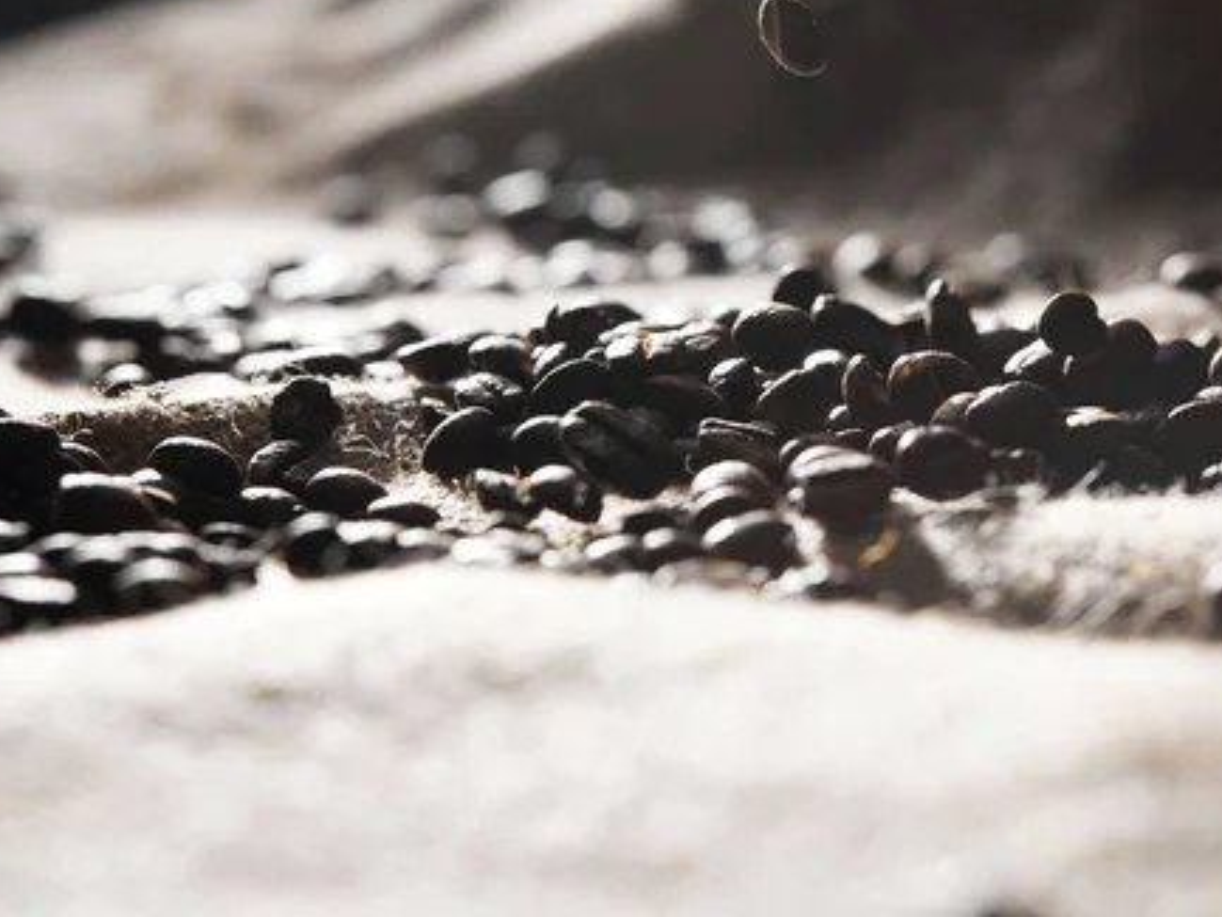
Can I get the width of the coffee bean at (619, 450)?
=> 7 millimetres
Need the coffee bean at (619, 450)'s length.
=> 12 millimetres
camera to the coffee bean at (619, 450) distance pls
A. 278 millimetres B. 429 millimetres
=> A.
